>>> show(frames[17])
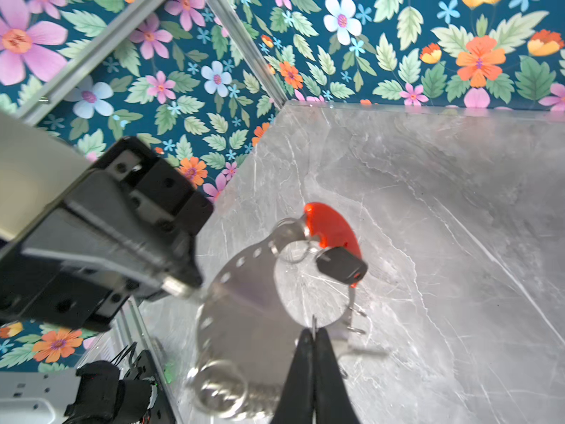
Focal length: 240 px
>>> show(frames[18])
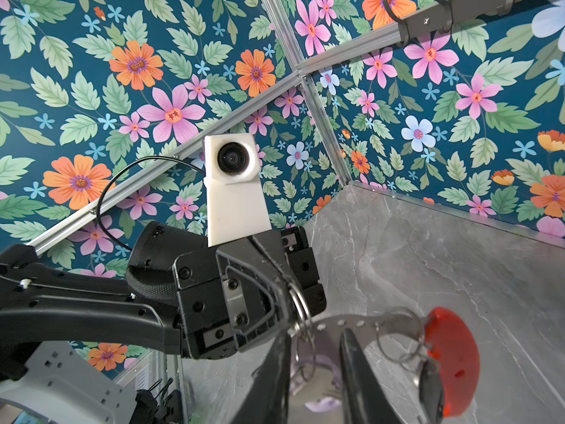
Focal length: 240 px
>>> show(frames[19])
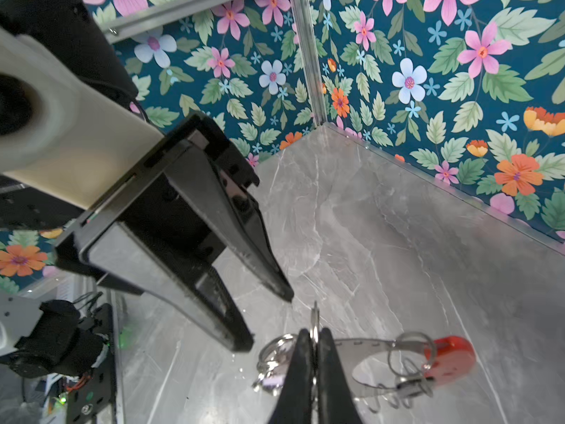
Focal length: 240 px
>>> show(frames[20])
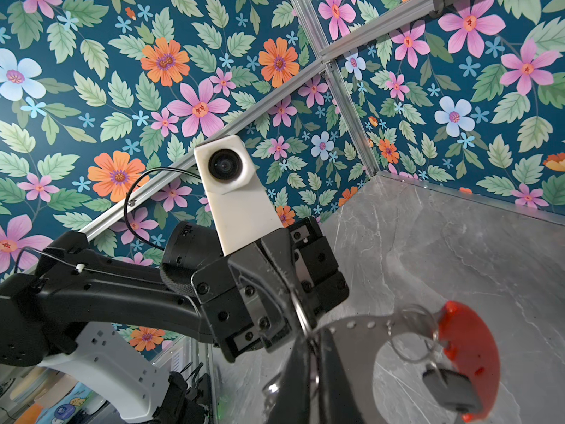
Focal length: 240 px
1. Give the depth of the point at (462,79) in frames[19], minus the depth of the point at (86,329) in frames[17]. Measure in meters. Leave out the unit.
0.229
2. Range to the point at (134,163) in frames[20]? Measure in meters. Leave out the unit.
0.648
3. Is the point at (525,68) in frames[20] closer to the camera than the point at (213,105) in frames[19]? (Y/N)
Y
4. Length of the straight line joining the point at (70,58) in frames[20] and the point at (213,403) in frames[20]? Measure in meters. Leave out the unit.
0.755
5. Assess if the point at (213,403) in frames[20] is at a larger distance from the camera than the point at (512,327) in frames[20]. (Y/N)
Y
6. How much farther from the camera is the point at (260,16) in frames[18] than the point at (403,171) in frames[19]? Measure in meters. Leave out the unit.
0.101
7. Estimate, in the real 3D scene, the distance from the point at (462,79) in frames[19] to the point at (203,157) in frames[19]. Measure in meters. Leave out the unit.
0.490
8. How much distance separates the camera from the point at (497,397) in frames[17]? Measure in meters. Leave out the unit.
0.234
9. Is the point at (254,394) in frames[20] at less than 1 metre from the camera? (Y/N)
Y
